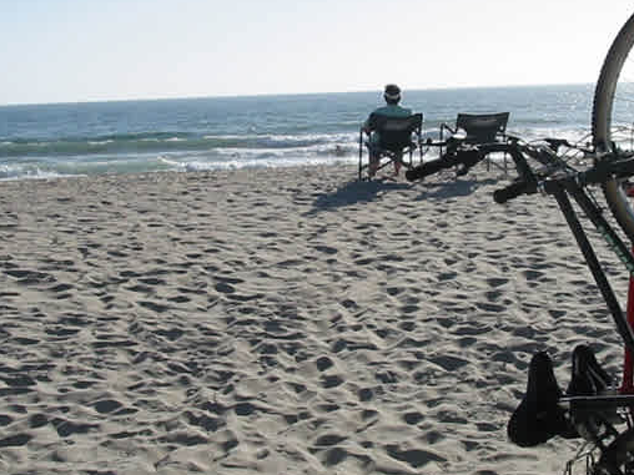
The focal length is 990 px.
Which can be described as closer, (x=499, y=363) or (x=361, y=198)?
(x=499, y=363)

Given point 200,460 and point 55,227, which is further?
point 55,227

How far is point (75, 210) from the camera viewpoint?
1272 cm

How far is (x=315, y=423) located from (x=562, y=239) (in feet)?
16.2

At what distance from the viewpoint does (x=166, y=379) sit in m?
5.79

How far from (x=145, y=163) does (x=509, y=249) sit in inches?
924

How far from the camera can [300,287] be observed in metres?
7.86

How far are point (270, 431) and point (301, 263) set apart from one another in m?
3.85

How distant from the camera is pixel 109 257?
920 centimetres

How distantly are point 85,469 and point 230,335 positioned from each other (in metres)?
2.11

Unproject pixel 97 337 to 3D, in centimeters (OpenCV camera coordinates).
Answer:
(-146, 66, 662)

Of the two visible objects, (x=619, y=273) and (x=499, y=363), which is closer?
(x=499, y=363)

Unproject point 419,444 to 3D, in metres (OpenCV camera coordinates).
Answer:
(0.49, 0.97, 4.78)

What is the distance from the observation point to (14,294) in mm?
7752

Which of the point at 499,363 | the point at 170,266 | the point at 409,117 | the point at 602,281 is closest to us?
the point at 602,281

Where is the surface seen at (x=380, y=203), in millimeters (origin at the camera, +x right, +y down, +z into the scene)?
(785, -427, 12347)

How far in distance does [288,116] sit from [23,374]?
229ft

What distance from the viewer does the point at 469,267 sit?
27.2 ft

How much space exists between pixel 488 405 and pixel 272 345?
1.64 m

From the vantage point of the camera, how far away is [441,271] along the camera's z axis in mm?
8198

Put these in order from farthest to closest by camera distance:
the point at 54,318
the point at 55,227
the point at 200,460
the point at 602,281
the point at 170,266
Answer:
the point at 55,227 > the point at 170,266 > the point at 54,318 > the point at 200,460 > the point at 602,281

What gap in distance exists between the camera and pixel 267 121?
6586 cm

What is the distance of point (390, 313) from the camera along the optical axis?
276 inches
